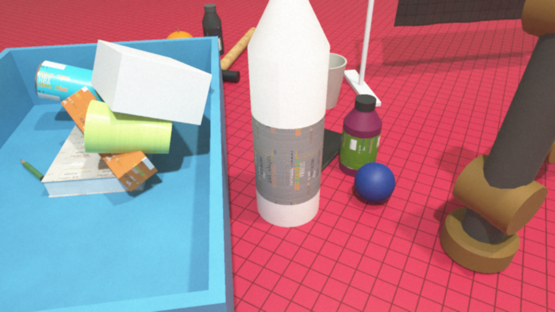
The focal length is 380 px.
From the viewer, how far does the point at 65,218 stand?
1.735 feet

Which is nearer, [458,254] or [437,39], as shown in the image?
[458,254]

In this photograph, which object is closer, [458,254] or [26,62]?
[458,254]

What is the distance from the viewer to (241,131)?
27.84 inches

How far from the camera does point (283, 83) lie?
392 millimetres

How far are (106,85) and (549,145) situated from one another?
0.529 meters

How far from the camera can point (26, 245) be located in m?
0.491

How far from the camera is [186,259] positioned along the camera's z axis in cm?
46.9

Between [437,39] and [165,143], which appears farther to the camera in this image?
[437,39]

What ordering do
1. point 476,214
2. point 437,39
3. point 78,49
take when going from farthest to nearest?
point 437,39
point 78,49
point 476,214

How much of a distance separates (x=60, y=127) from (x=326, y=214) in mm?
528

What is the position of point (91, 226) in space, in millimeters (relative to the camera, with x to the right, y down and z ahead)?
(-249, 95, 515)

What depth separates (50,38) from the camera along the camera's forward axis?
1127mm

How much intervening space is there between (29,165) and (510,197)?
2.199ft

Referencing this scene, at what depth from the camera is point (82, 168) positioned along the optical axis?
0.569 m

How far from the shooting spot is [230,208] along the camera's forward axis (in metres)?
0.544

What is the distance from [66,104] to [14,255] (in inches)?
9.55

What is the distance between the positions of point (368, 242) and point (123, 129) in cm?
35.1

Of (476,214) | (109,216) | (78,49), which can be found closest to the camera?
(476,214)

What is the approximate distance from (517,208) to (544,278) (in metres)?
0.127

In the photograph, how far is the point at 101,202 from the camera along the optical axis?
0.554 metres

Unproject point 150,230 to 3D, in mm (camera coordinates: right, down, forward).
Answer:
(-167, 99, 509)

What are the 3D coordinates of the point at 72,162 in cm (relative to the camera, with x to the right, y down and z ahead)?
(-31.0, 1.0, 58.2)
